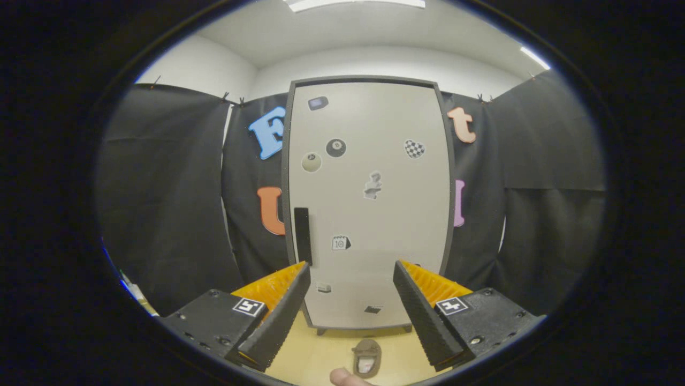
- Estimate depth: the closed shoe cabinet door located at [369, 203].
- Approximately 13.7 inches
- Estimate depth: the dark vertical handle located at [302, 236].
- Approximately 13.9 inches
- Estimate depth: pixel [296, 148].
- Approximately 13.9 inches
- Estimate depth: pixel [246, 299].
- Approximately 2.6 inches
